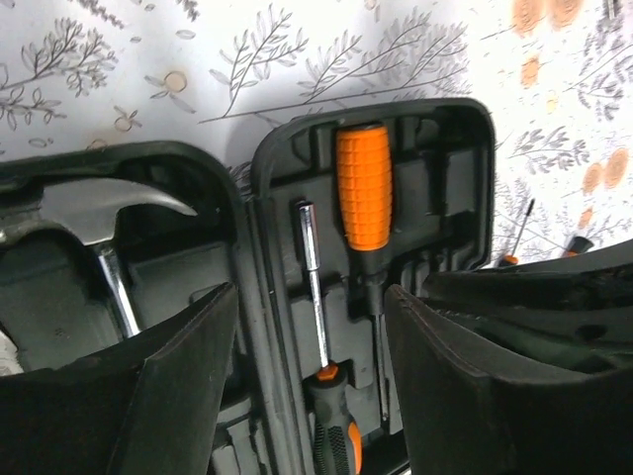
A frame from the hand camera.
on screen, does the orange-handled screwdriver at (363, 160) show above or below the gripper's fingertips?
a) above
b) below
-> a
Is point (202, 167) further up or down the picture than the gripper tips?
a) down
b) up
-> b
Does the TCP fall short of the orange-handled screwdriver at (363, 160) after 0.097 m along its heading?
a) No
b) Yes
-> a
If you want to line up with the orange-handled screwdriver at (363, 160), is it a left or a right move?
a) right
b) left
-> a
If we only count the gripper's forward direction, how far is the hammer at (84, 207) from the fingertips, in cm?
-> 1.5 cm.
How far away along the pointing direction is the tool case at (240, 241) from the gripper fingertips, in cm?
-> 2.2 cm.
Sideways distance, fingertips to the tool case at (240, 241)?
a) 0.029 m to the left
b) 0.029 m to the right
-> a
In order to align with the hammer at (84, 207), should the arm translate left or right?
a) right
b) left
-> b
